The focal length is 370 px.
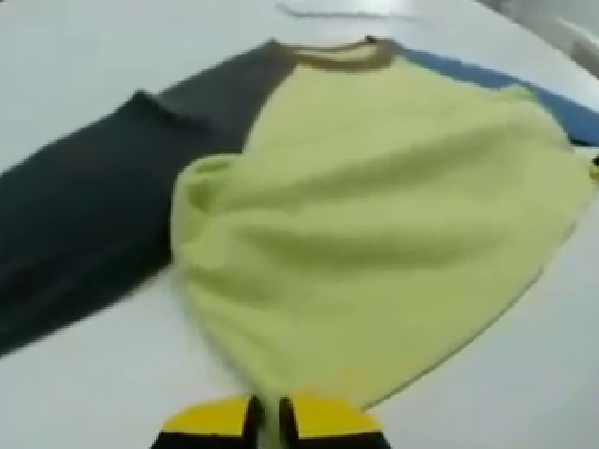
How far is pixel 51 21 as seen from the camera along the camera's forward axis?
0.382m

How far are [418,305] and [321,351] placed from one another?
0.050 meters

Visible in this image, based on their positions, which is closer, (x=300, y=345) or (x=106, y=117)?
(x=300, y=345)

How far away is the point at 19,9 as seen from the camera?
0.462m

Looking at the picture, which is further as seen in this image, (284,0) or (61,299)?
(284,0)

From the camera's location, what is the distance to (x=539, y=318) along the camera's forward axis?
157 millimetres

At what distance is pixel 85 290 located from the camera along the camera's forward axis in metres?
0.135

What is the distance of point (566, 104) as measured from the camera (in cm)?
38.4

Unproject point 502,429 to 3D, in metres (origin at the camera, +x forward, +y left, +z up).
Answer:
(0.118, -0.087, -0.083)

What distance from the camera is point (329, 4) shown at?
1.542ft

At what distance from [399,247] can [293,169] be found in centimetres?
6.0

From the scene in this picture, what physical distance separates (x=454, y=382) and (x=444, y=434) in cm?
2.3

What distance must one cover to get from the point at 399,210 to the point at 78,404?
0.539ft

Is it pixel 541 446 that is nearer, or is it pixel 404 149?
pixel 541 446

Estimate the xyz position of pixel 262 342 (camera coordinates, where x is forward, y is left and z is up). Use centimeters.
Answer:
(13.0, 1.3, -4.3)

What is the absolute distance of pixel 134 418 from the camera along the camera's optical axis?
107 mm

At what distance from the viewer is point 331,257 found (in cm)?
15.4

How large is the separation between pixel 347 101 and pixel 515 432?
23.4 centimetres

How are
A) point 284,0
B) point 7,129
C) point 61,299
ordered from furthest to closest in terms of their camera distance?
point 284,0, point 7,129, point 61,299

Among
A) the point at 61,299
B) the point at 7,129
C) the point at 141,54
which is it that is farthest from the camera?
the point at 141,54

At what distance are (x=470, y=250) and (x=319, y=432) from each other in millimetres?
131

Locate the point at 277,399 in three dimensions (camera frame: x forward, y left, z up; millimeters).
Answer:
(116, 7, -60)

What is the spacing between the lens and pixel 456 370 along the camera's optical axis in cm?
13.5
